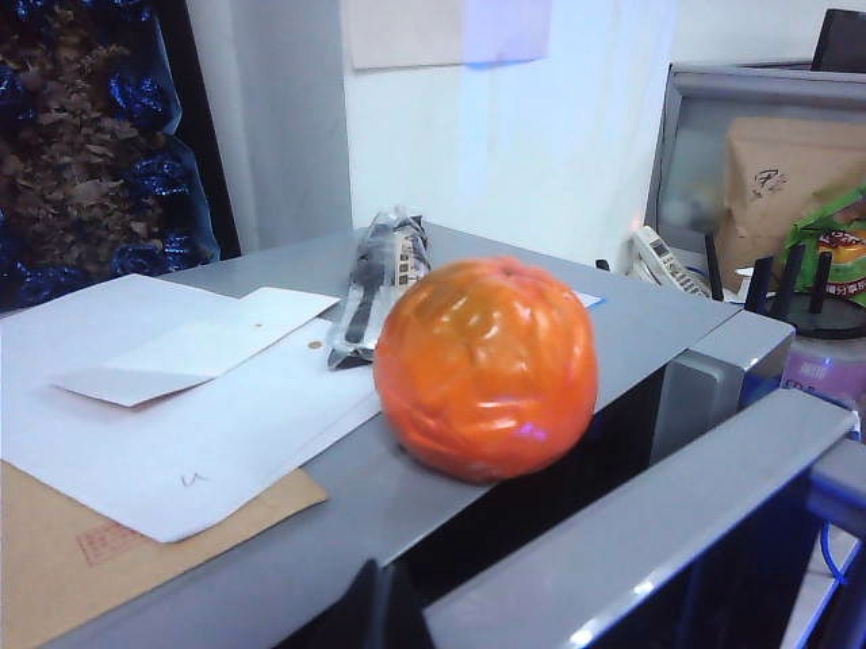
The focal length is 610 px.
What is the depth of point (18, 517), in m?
0.195
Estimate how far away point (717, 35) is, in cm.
130.4
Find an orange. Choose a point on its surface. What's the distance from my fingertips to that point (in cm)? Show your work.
Where the fingertips would meet: at (385, 571), depth ~ 9.5 cm
Orange: at (487, 367), depth ~ 18.3 cm
Ahead = object depth - fingertip depth = 18.3 - 9.5 = 8.8 cm
Right of the fingertips ~ 2.2 cm
Down from the fingertips ~ -2.6 cm
Straight-line distance = sqrt(ahead**2 + right**2 + down**2) = sqrt(8.8**2 + 2.2**2 + (-2.6)**2) = 9.4 cm
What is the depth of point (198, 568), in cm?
18.2
